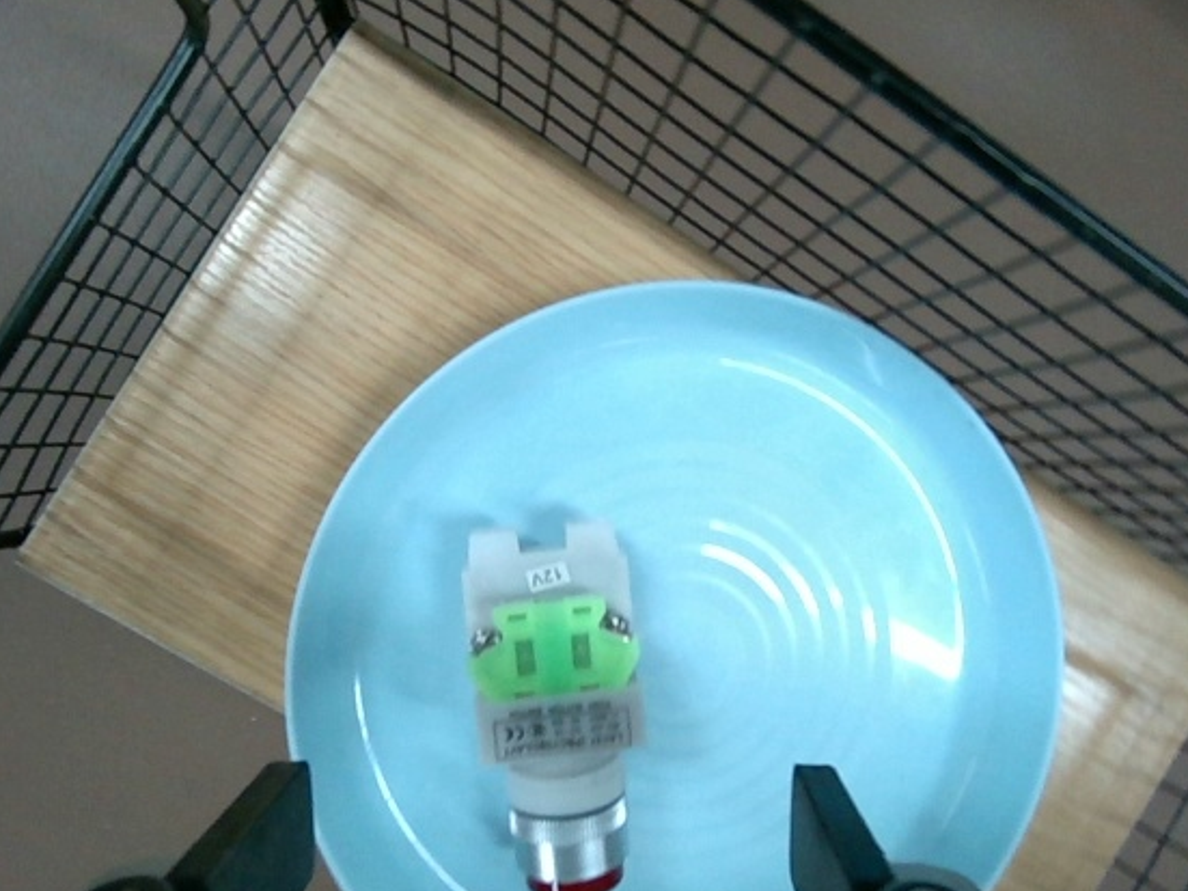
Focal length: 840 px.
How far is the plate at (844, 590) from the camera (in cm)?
19.6
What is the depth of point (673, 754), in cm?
20.3
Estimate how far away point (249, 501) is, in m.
0.200
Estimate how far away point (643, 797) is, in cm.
20.2
